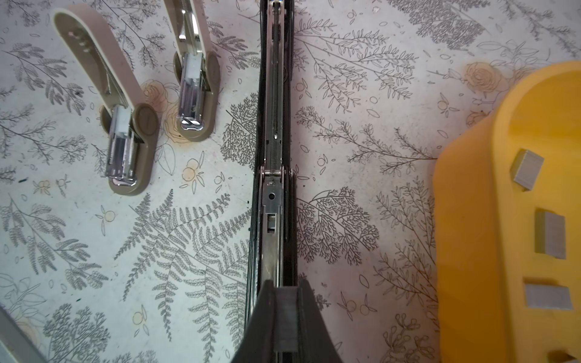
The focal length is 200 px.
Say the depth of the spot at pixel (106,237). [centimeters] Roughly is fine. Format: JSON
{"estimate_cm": 15}
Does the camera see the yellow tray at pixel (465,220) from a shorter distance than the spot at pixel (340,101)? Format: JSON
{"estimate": true}
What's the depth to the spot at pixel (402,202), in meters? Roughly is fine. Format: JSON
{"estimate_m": 0.15}
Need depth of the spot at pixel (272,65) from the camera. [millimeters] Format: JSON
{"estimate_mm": 148}
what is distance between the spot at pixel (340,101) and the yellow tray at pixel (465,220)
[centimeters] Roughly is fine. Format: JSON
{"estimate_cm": 11}
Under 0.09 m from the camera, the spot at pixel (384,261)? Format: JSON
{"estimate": false}
